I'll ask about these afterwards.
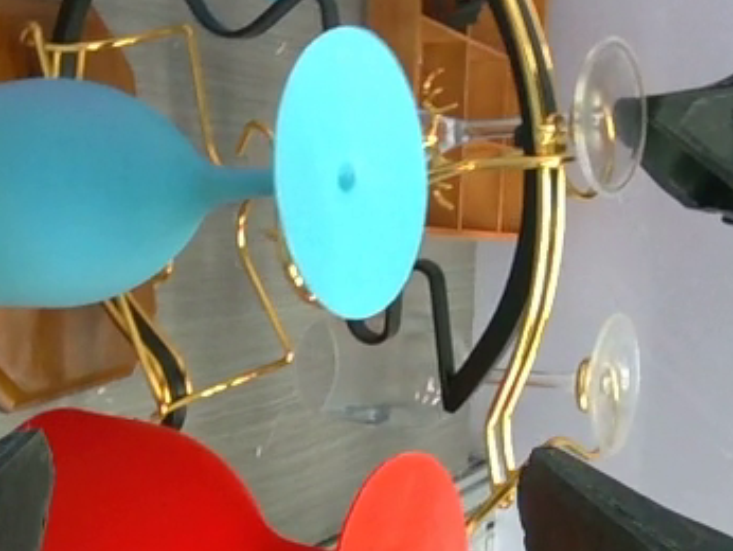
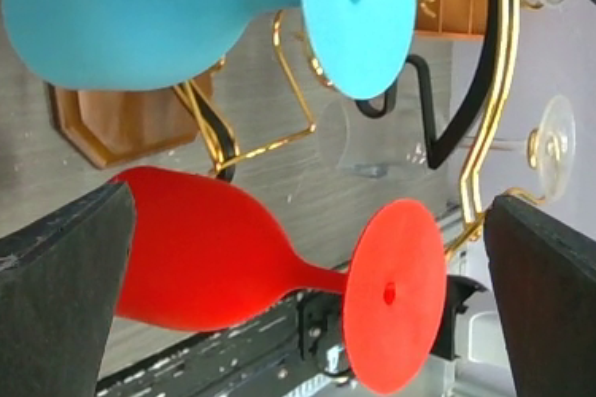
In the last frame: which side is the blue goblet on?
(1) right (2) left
2
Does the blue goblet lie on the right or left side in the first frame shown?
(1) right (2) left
2
